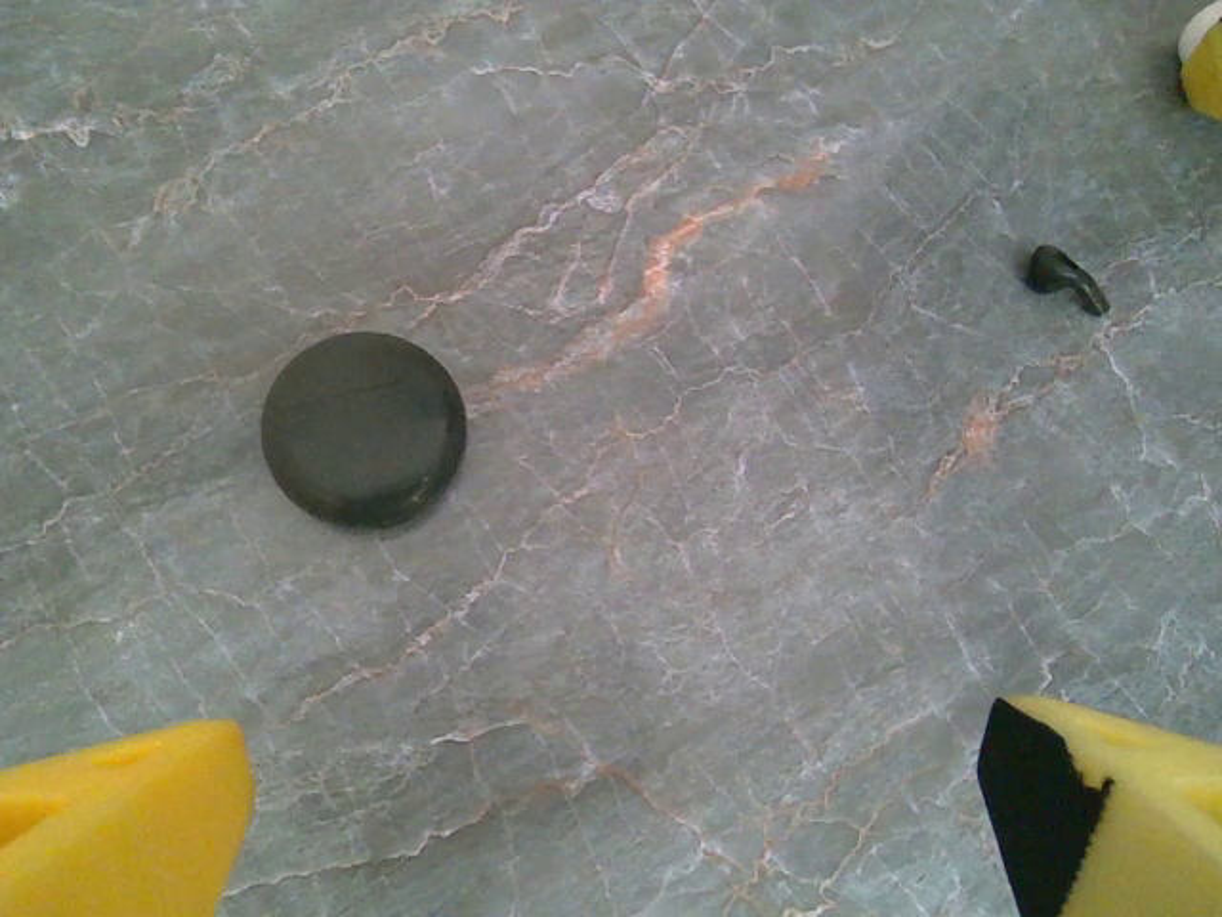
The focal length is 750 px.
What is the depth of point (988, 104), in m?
0.27
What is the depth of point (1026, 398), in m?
0.24
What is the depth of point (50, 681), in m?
0.17
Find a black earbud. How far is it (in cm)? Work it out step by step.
Location: (1066, 277)
Edge pixels: (1027, 261), (1105, 294)
Span in pixels = √((1105 - 1027)² + (294 - 261)²) = 85 px
Actual span ≈ 2.8 cm
Depth = focal length × actual span / span in pixels = 750 × 2.8 / 85 = 24.7 cm
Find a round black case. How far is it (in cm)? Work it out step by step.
Location: (363, 426)
Edge pixels: (260, 429), (466, 429)
Span in pixels = 466 - 260 = 206 px
Actual span ≈ 4.9 cm
Depth = focal length × actual span / span in pixels = 750 × 4.9 / 206 = 17.8 cm
